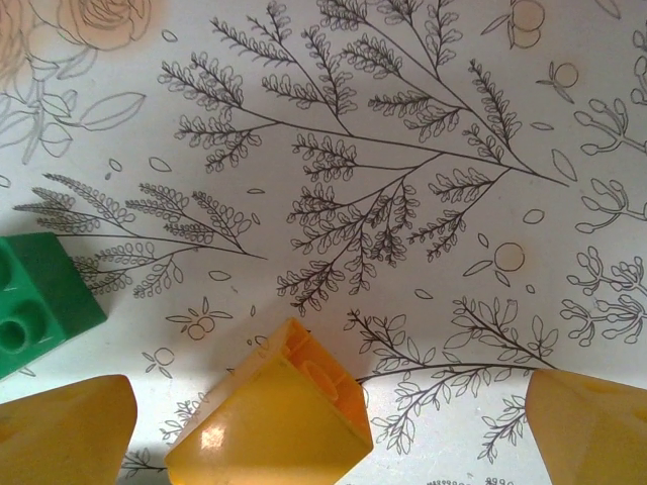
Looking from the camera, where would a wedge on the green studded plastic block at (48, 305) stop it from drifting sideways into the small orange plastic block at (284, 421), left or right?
right
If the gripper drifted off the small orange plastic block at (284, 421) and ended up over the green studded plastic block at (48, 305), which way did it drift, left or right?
left
